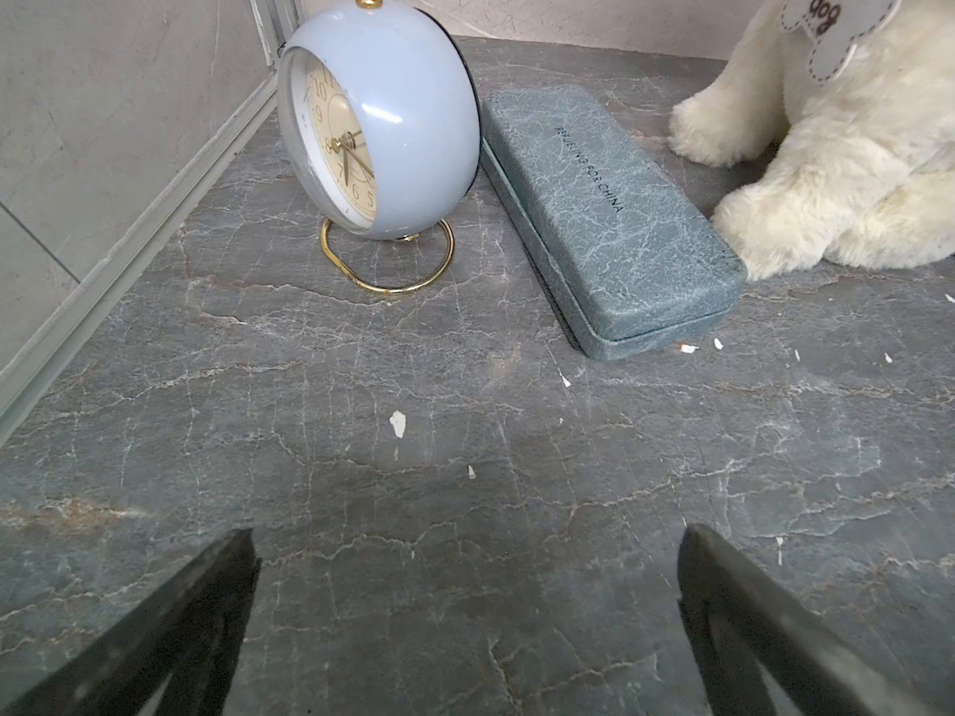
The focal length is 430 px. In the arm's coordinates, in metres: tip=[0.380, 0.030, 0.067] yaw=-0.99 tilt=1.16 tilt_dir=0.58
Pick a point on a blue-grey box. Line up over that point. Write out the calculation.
Blue-grey box: pixel (639, 270)
Going straight down, the gripper lands at: (464, 599)
Gap right in the image ≈ 0.071 m
Gap up in the image ≈ 0.101 m
Image right, in the arm's axes = (cos(yaw), sin(yaw)) = (cos(-0.99), sin(-0.99)) = (0.549, -0.836)
Image up, in the arm's axes = (-sin(yaw), cos(yaw)) = (0.836, 0.549)
Move = gap right × image right + gap up × image up = 0.071 × (0.549, -0.836) + 0.101 × (0.836, 0.549) = (0.123, -0.004) m
New position = tip + move = (0.380, 0.030) + (0.123, -0.004) = (0.503, 0.026) m
Distance to move = √(0.123² + (-0.004)²) = 0.123 m
Already lined up (within 0.02 m)? 0.123 ≥ 0.02, so no
